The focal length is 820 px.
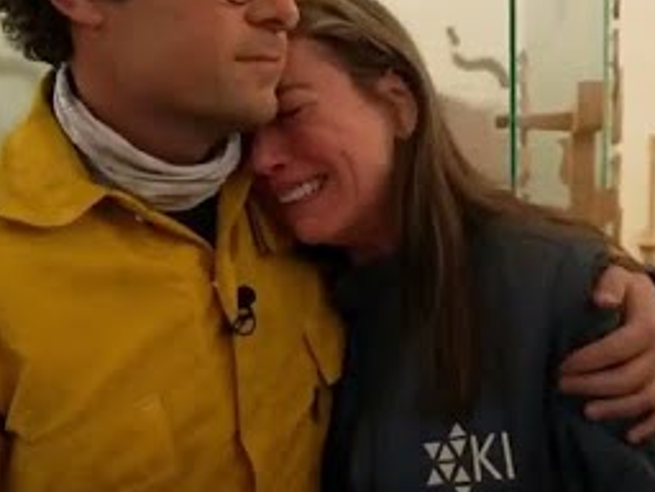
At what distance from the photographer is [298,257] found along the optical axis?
0.93 m

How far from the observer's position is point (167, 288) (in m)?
0.82

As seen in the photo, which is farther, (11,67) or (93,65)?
(11,67)

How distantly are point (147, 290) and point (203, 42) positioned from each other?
9.6 inches

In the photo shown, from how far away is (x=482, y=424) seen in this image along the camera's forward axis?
813 millimetres

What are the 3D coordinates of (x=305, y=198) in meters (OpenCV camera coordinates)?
(-0.02, -0.05, 0.88)

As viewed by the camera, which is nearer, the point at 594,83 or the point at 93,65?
the point at 93,65

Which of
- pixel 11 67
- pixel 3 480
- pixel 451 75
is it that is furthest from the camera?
pixel 11 67

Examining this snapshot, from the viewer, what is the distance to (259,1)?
2.58ft

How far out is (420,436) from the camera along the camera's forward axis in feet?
2.70

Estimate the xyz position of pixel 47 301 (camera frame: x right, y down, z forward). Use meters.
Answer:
(-0.25, 0.05, 0.78)

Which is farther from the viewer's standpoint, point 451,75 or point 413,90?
point 451,75

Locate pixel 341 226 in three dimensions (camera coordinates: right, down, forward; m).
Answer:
(0.02, -0.02, 0.87)

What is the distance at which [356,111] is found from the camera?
85 centimetres

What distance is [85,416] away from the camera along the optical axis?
2.58 feet

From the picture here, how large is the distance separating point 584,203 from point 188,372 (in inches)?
42.9

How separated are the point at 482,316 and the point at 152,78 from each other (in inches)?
15.8

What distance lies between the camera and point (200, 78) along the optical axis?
0.79 m

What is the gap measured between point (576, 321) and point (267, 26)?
1.39ft

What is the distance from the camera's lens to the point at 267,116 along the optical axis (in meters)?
0.81

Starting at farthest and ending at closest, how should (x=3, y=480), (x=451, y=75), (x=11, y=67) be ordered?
(x=11, y=67)
(x=451, y=75)
(x=3, y=480)

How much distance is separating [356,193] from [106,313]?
0.27m

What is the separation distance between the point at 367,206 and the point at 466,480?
0.96ft
